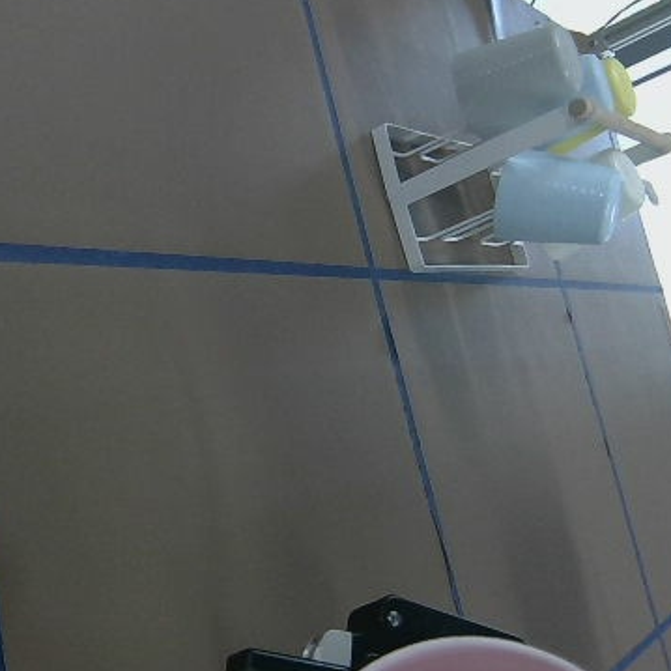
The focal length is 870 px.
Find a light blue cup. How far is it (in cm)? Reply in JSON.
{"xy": [557, 199], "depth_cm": 66.8}
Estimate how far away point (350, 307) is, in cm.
65.0
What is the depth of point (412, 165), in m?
0.775
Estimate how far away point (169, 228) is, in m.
0.524
